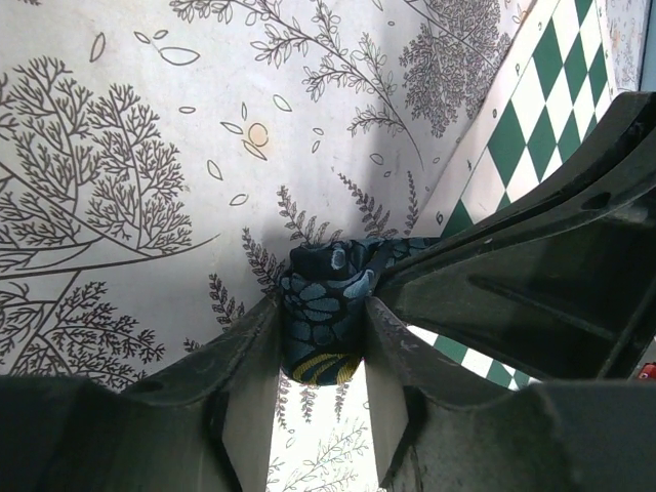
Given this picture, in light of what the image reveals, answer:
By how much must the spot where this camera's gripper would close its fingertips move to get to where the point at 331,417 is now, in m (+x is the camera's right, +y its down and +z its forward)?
(0.004, 0.051, 0.033)

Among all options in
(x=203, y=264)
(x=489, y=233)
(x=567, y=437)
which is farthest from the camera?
(x=489, y=233)

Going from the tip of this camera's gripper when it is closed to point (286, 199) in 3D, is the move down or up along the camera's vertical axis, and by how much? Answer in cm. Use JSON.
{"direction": "up", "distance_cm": 3.6}

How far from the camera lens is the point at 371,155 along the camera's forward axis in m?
0.178

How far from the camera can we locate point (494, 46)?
0.772ft

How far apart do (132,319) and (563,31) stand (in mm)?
317

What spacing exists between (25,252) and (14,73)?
39mm

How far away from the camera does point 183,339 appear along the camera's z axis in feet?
0.430

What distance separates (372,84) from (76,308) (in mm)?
130

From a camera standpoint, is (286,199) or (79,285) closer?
(79,285)

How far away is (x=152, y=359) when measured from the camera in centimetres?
12.5

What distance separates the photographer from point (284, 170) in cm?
14.9

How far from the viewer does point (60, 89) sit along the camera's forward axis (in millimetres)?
101

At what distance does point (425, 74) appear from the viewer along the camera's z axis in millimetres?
196

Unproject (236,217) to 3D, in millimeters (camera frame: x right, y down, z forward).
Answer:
(-29, -9, 138)

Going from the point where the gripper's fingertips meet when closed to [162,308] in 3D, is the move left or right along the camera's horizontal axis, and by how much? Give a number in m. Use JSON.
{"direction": "left", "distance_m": 0.045}

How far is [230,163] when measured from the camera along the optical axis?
13.4 centimetres

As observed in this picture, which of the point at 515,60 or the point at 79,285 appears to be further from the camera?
the point at 515,60

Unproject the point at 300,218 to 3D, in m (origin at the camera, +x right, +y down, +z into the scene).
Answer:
(-0.010, -0.010, 0.156)

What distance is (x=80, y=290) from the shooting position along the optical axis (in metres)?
0.109

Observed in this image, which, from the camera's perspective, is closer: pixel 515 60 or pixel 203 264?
pixel 203 264

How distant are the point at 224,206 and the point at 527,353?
4.58 inches

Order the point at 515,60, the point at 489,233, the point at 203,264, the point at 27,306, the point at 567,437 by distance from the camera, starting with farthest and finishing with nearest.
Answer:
the point at 515,60 > the point at 489,233 > the point at 203,264 > the point at 27,306 > the point at 567,437

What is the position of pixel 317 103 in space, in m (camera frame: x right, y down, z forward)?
(-0.004, -0.050, 0.155)

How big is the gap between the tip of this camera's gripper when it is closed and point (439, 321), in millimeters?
44

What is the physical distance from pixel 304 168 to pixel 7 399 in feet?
0.423
